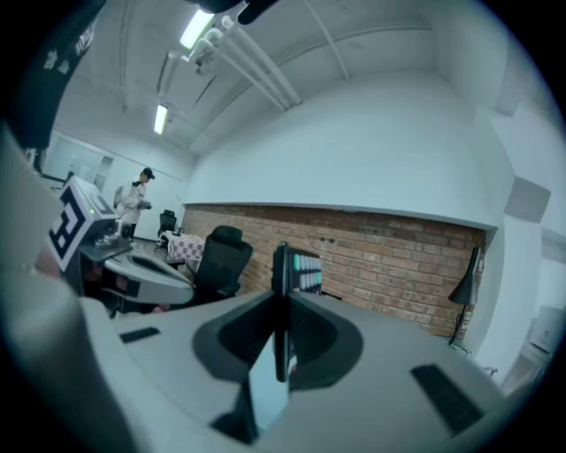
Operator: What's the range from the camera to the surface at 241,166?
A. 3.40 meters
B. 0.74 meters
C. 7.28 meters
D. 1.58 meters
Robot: D.
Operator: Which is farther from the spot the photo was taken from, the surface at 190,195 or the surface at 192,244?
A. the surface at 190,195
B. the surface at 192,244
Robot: A.
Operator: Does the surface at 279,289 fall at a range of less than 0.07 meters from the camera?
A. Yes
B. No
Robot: B.
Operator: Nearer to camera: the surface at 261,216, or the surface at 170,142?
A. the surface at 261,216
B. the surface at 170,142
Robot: A.
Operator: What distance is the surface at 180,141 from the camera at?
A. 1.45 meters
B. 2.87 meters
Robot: B.
